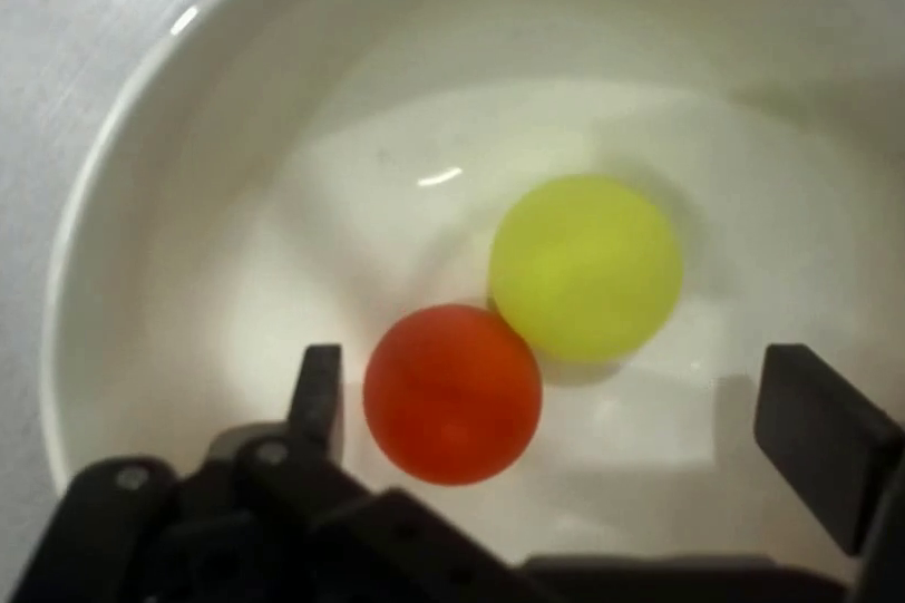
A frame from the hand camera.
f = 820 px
[request] Who's farther from the camera here, the yellow ball @ 587,269 or the white bowl @ 176,78?
[reply] the yellow ball
[request] What's the orange-red ball @ 450,395's width?
[reply] 39 mm
[request] Need depth of the orange-red ball @ 450,395 from the camera.
[reply] 170 mm
